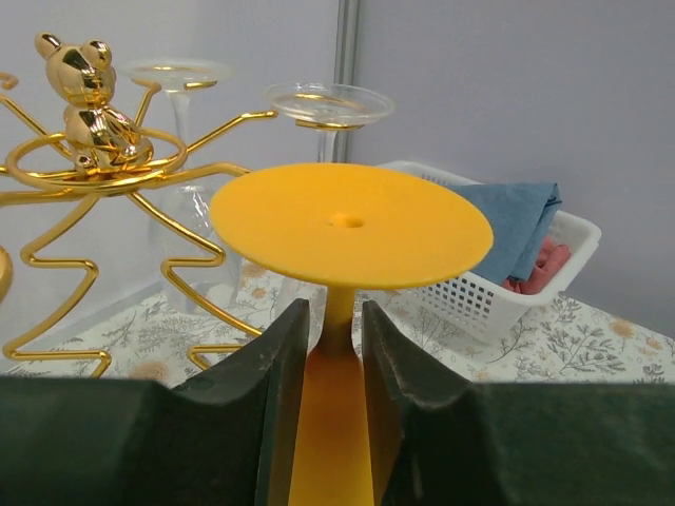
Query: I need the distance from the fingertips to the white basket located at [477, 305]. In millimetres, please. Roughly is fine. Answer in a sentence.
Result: The separation between the fingertips and the white basket located at [477, 305] measures 354 millimetres.
